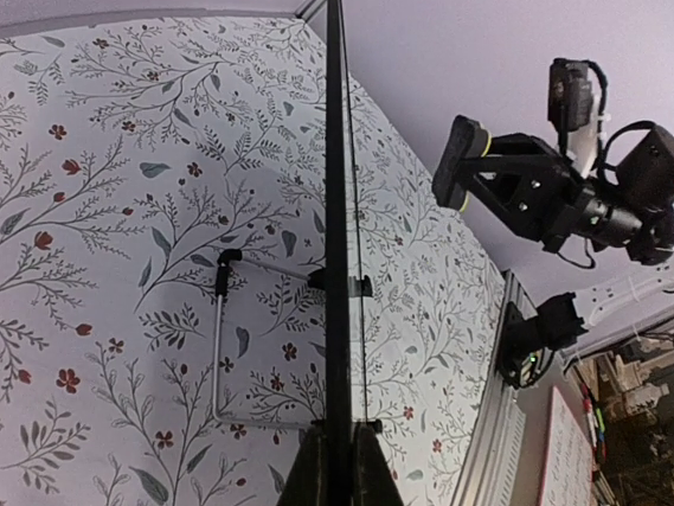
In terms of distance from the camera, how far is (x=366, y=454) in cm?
7.8

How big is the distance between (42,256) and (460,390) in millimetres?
509

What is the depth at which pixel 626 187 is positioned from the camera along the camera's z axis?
0.287 meters

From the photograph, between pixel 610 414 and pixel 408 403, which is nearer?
pixel 408 403

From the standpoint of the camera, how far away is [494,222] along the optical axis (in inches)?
32.67

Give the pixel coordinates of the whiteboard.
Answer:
(337, 196)

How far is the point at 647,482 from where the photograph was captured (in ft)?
3.566

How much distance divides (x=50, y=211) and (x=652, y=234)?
1.736ft

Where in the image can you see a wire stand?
(218, 350)

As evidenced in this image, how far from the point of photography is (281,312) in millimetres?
377

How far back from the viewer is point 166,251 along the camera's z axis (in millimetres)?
321

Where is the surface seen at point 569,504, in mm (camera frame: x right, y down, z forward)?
(449, 493, 593)

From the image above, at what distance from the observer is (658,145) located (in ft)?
0.827

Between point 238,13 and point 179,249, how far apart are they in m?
0.487

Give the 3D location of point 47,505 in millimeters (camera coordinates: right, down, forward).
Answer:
(-179, 159, 173)

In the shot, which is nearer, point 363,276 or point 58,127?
point 58,127

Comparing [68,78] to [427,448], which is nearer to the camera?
[68,78]

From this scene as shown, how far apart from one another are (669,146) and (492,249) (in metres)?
0.626

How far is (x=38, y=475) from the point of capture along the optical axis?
0.178 m
